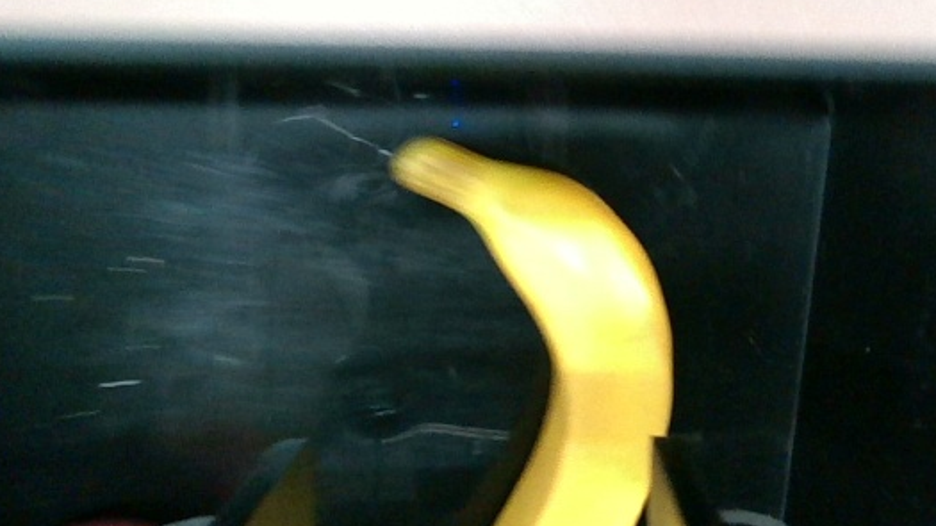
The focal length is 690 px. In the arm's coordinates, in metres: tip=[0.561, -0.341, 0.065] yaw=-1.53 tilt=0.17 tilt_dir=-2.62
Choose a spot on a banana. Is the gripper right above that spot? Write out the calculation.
Banana: at (569, 257)
Going straight down, the gripper lands at: (479, 337)
Error right in the picture ≈ 0.028 m
Error up in the picture ≈ 0.037 m
Picture right, in the arm's axes = (cos(yaw), sin(yaw)) = (cos(-1.53), sin(-1.53)) = (0.041, -0.999)
Picture up, in the arm's axes = (-sin(yaw), cos(yaw)) = (0.999, 0.041)
Move = error right × picture right + error up × picture up = 0.028 × (0.041, -0.999) + 0.037 × (0.999, 0.041) = (0.038, -0.026) m
Goal = tip + move = (0.561, -0.341) + (0.038, -0.026) = (0.599, -0.367) m
Length of the move = √(0.038² + (-0.026)²) = 0.046 m
Lined up (within 0.02 m)? 0.046 ≥ 0.02, so no
